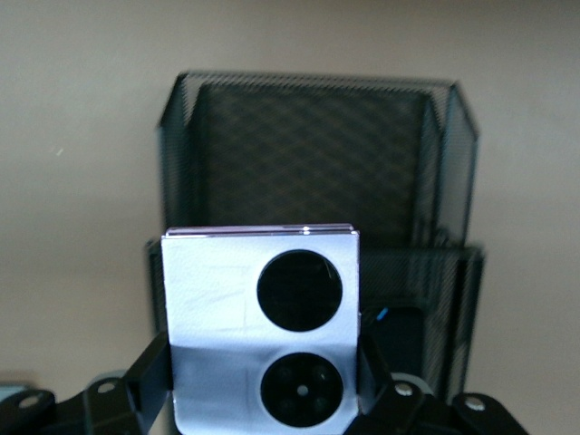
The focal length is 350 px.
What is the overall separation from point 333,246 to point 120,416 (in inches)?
3.39

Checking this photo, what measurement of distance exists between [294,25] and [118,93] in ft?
0.658

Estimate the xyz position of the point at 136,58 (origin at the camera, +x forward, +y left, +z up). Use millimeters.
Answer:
(367, 164, 169)

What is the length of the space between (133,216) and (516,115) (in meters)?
0.445

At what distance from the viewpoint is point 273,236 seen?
134 mm

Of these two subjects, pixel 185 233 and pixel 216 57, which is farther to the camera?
pixel 216 57

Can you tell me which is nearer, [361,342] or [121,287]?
[361,342]

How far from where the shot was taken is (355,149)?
38.8cm

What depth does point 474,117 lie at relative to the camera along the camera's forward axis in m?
0.383

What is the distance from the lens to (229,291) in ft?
0.448

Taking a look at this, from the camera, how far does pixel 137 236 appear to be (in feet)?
1.342

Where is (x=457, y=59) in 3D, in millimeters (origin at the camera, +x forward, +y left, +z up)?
(370, -176, 170)

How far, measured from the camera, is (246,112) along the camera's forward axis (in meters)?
0.377

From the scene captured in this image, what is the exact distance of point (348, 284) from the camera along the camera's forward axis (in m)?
0.137

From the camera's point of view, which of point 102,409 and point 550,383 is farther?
point 550,383

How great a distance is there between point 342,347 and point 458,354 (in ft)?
0.671

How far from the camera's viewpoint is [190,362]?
140 millimetres
